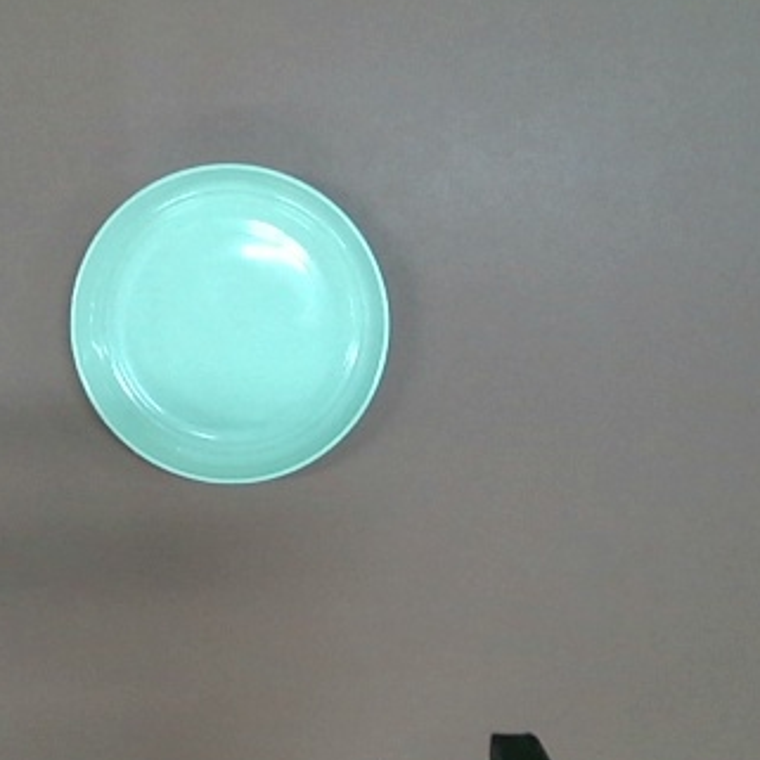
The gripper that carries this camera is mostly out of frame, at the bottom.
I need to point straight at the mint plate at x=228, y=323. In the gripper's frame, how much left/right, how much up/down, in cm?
left 2 / up 7
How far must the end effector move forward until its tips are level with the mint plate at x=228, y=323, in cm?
43
